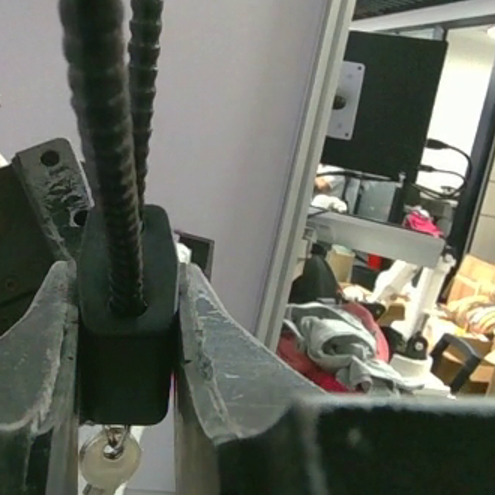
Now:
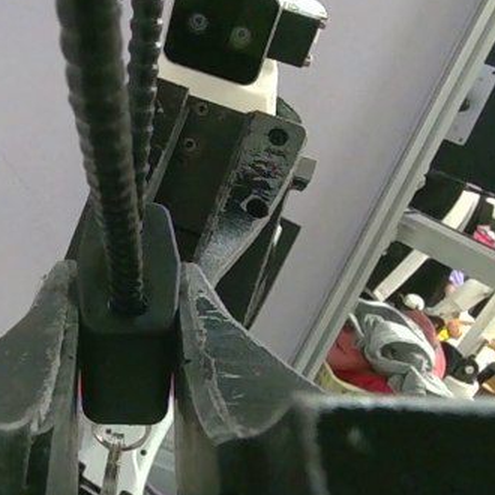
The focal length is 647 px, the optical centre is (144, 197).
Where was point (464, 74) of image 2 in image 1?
[328, 75]
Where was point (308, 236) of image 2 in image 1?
[225, 249]
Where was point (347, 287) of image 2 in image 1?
[275, 293]
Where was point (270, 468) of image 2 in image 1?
on the gripper
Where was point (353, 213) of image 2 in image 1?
[263, 225]
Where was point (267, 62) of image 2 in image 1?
moved
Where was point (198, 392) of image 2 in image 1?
on the gripper
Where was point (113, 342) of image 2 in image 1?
on the gripper
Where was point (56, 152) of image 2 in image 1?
out of view
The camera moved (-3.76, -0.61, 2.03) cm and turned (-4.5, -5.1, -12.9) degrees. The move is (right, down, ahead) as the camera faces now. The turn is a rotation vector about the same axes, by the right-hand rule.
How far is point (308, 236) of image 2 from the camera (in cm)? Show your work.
In image 1: (225, 249)
Lens distortion: small
Without the rotation = (225, 249) rotated by (4.5, 5.1, 12.9) degrees = (275, 222)
Parallax in x = 275 - 308 = -33 px
Pixels from centre = 275 - 144 = 131 px
Depth = (focal length · move right - pixels from centre · move ahead) / parallax = (647 · (-3.76) - 131 · 2.03) / (-33) = (-2432.72 - 265.93) / (-33) = -2698.65 / (-33) = 81.8 cm
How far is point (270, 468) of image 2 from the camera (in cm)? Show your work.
In image 1: it moves with the camera, so can't triangulate
Depth ≈ 4.2 cm
